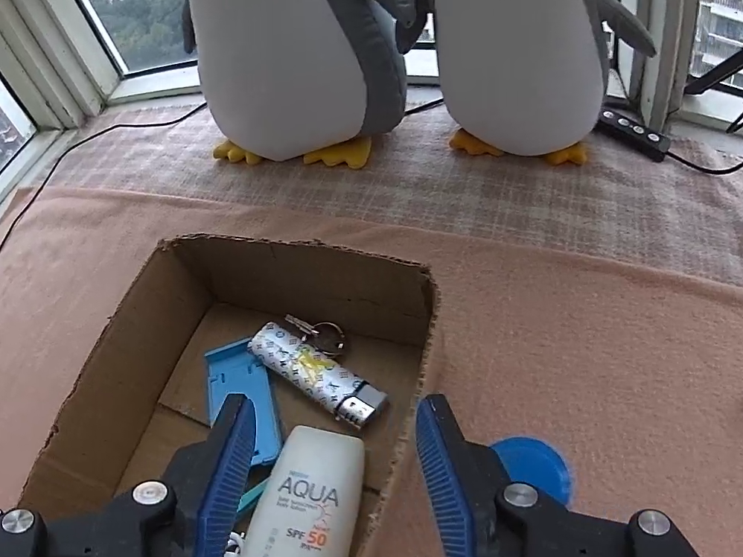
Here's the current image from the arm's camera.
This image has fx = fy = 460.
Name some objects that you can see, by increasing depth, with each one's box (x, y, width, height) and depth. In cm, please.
- blue round lid: [491, 436, 81, 70], 18.5 cm
- patterned lighter: [249, 323, 138, 106], 22.3 cm
- metal key ring: [284, 315, 62, 43], 25.7 cm

